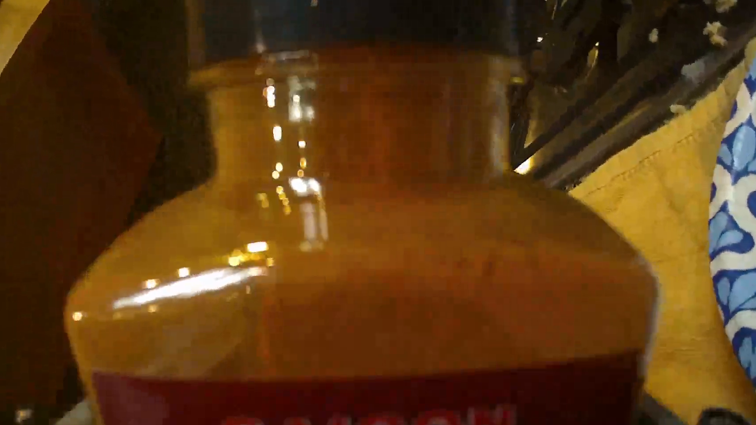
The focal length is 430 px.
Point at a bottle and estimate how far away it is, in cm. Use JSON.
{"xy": [361, 360], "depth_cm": 5.0}
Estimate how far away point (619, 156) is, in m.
0.306
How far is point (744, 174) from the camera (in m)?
0.149
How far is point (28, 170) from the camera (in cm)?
33.2
